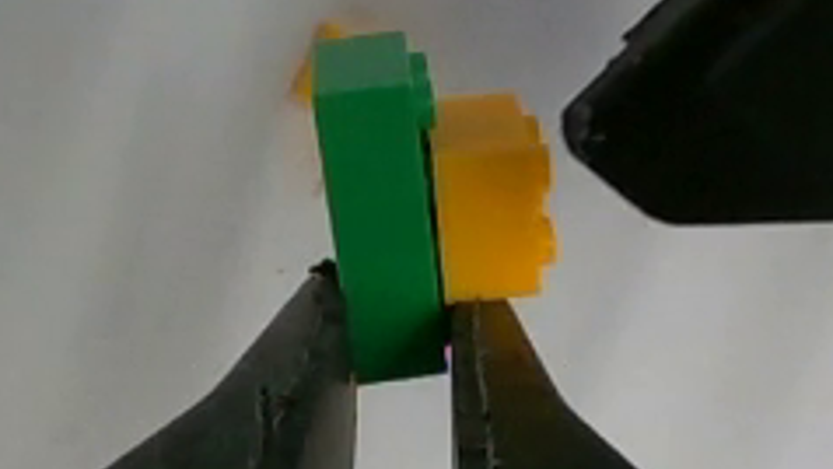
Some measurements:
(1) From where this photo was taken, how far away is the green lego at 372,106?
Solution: About 0.127m.
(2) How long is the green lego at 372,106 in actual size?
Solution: About 0.034m.
